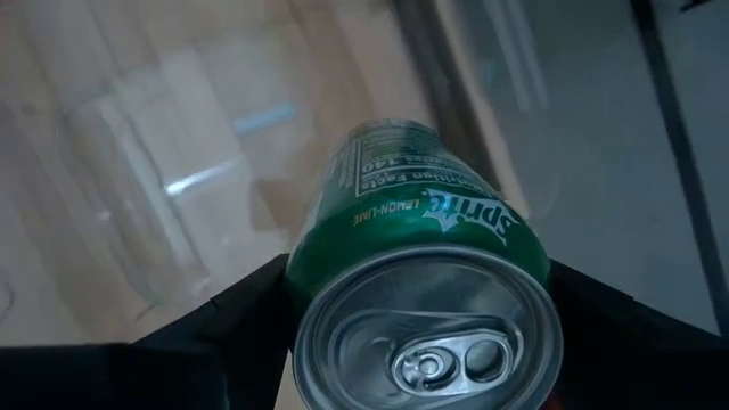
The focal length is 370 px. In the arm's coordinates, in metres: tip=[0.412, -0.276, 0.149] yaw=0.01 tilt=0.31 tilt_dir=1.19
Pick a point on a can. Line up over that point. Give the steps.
Can: at (416, 277)
Going straight down, the gripper lands at: (403, 270)
Gap right in the image ~ -0.006 m (measured in the arm's xy plane; from this camera angle, the point appears right of the landing spot)
Gap up in the image ~ 0.009 m
Image right, in the arm's axes = (cos(yaw), sin(yaw)) = (cos(0.01), sin(0.01)) = (1.000, 0.010)
Image up, in the arm's axes = (-sin(yaw), cos(yaw)) = (-0.010, 1.000)
Move = gap right * image right + gap up * image up = -0.006 * (1.000, 0.010) + 0.009 * (-0.010, 1.000) = (-0.006, 0.009) m
Goal = tip + move = (0.412, -0.276) + (-0.006, 0.009) = (0.406, -0.267) m
Length of the move = sqrt((-0.006)**2 + 0.009**2) = 0.011 m
Lined up before the move (within 0.02 m)? 0.011 < 0.02, so yes
